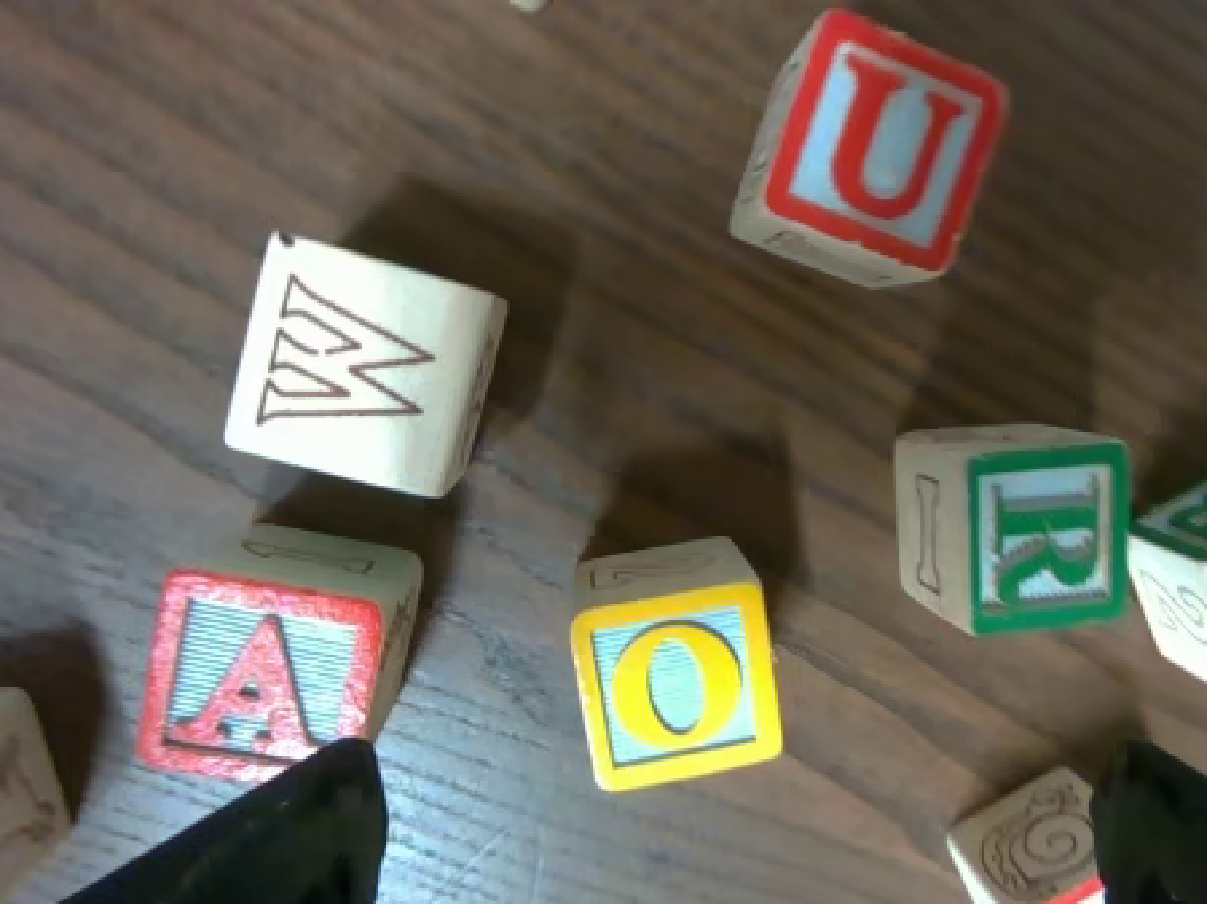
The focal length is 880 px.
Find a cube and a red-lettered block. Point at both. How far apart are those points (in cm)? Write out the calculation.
Cube: at (368, 350), depth: about 11.7 cm
Red-lettered block: at (285, 618), depth: about 12.1 cm
Offset across the image: about 3.9 cm
Depth offset = 12.1 - 11.7 = 0.4 cm
Distance = sqrt(offset across the image^2 + depth offset^2) = sqrt(3.9^2 + 0.4^2) = 3.9 cm
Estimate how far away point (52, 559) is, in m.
0.143
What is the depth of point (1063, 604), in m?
0.140
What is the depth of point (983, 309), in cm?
16.1
